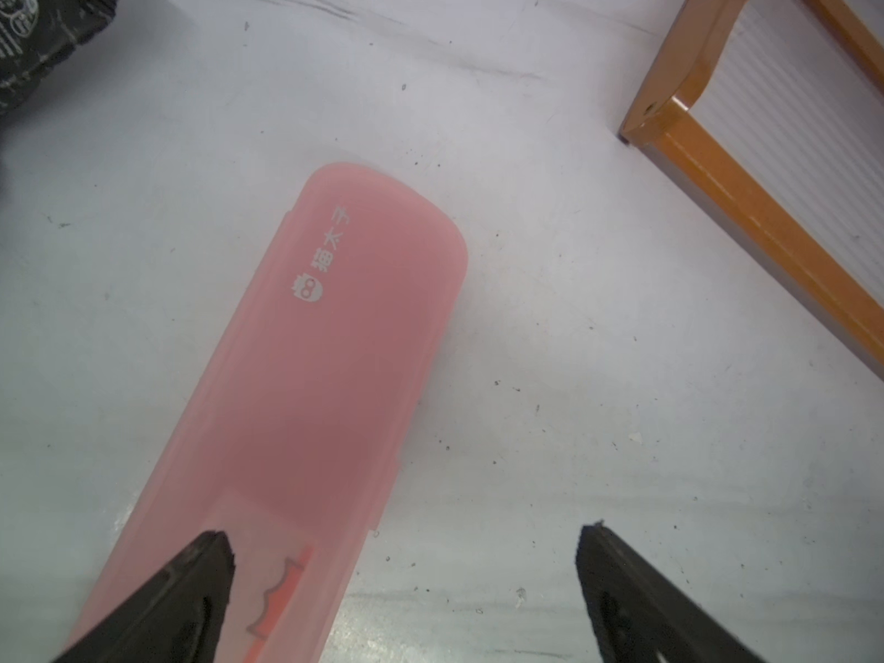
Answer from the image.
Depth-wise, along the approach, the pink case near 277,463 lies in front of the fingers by 4 centimeters.
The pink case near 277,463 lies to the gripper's left.
